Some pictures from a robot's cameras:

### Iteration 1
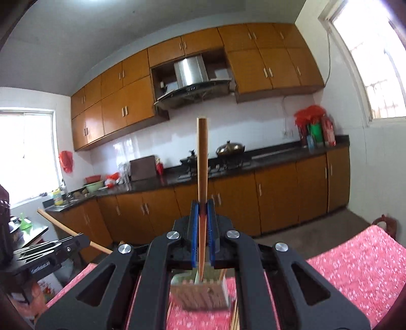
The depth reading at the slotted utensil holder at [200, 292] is 0.25 m.
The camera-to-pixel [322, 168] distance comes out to 1.21 m.

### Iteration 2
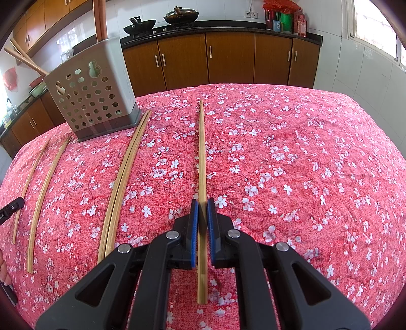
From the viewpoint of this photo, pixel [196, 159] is 0.17 m away.
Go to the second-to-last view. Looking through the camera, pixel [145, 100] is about 1.60 m away.
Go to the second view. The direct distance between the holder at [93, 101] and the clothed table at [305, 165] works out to 0.29 m.
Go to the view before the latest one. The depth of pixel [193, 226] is 0.08 m.
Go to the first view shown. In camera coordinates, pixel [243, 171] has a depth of 1.34 m.
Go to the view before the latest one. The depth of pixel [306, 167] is 1.24 m.
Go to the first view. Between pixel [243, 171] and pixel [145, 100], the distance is 1.32 m.
